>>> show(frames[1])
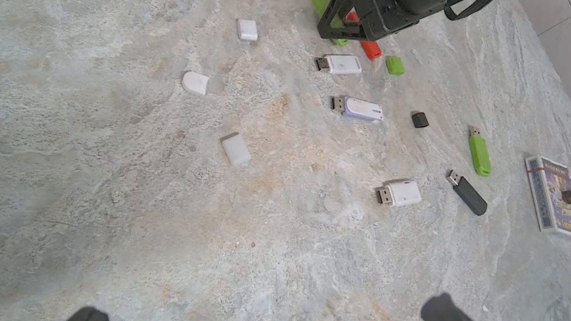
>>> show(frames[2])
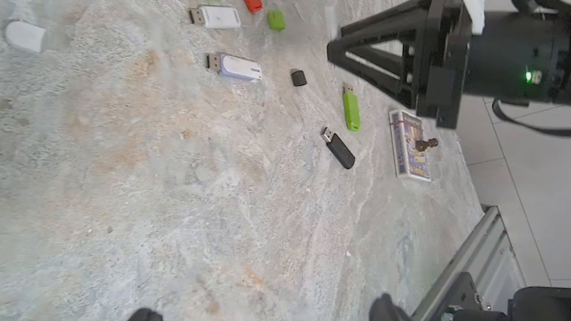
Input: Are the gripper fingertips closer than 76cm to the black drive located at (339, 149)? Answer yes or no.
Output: Yes.
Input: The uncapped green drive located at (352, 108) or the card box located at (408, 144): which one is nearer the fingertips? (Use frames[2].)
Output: uncapped green drive
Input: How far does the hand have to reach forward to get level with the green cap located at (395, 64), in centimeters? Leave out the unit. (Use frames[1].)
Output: 32.3
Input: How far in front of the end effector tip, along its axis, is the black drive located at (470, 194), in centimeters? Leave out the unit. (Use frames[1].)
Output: 24.4
